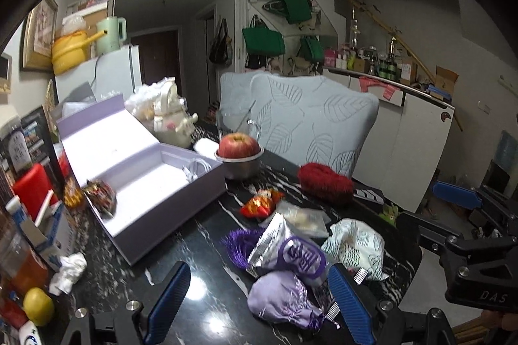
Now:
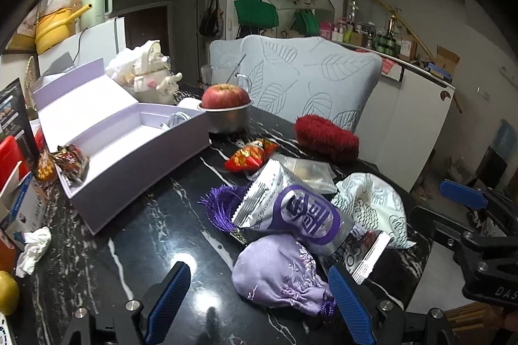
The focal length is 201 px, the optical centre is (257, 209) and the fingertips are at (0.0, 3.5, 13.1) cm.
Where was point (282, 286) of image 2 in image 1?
[282, 307]
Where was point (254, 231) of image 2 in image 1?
[264, 269]
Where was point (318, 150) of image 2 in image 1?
[318, 195]
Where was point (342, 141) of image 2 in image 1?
[337, 187]
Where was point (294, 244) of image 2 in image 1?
[292, 279]
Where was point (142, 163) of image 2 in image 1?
[170, 208]
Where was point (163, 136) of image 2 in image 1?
[188, 187]
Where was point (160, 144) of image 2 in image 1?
[185, 193]
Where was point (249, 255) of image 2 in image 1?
[259, 286]
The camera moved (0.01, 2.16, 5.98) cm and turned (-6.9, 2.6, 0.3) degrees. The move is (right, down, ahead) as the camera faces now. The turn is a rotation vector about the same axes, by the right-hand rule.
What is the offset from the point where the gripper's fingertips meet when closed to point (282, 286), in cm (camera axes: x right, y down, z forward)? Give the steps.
In image 1: (282, 307)
Lens distortion: too large to triangulate
Depth by eye ~ 12.3 cm
Right of the camera ~ 1.6 cm
Down from the camera ~ 5.0 cm
Offset = (right, down, depth) - fingertips = (1.6, 5.0, 12.3) - (0.0, 3.5, 13.1) = (1.6, 1.5, -0.8) cm
Between the fingers? maybe
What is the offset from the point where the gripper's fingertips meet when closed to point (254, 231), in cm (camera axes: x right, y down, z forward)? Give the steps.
In image 1: (264, 269)
Lens distortion: too large to triangulate
Depth by eye ~ 16.3 cm
Right of the camera = (x - centre x) * depth / focal length = (254 - 257) * 16.3 / 201 = -0.2 cm
Down from the camera = (y - centre y) * depth / focal length = (231 - 209) * 16.3 / 201 = 1.8 cm
Offset = (right, down, depth) - fingertips = (-0.2, 1.8, 16.3) - (0.0, 3.5, 13.1) = (-0.2, -1.7, 3.2) cm
Between the fingers? no
